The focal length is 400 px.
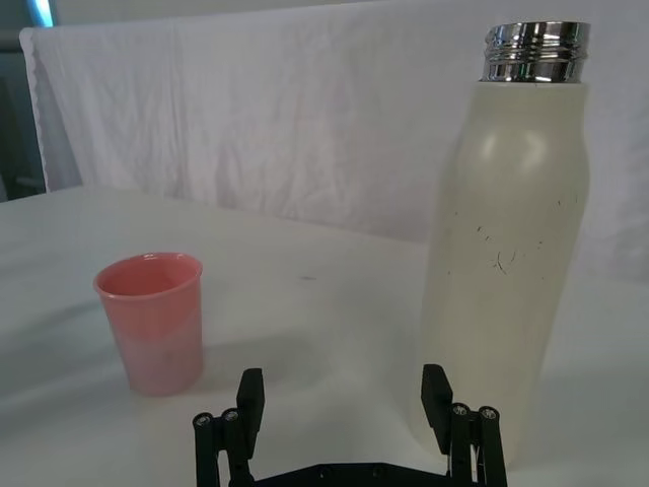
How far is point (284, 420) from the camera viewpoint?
26.4 centimetres

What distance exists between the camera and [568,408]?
0.887ft

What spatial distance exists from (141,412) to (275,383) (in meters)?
0.092

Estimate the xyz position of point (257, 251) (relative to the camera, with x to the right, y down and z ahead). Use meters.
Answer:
(-0.094, 0.002, 0.523)

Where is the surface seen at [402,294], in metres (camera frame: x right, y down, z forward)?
(0.076, 0.047, 0.417)

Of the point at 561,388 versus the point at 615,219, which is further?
the point at 615,219

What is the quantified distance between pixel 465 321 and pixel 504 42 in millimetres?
118

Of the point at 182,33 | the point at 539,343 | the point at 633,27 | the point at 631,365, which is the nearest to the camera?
the point at 539,343

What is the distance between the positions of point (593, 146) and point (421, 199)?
0.724ft

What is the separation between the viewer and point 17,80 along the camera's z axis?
1055 millimetres

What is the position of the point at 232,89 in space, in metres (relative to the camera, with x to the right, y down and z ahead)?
(-0.164, -0.273, 0.677)

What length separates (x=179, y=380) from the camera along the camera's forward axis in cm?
28.5

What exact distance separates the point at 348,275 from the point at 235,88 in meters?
0.415

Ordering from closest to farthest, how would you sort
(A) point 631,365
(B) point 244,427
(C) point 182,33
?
(B) point 244,427
(A) point 631,365
(C) point 182,33

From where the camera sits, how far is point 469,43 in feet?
1.622

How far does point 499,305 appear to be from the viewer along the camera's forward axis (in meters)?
0.173

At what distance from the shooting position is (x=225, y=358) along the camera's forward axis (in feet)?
1.051

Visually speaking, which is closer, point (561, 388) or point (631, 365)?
point (561, 388)

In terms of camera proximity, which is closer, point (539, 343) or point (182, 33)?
point (539, 343)

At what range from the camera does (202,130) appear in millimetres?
737

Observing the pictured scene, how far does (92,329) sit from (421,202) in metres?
0.445

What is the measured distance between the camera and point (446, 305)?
190mm

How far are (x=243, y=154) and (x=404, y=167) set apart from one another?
296 millimetres
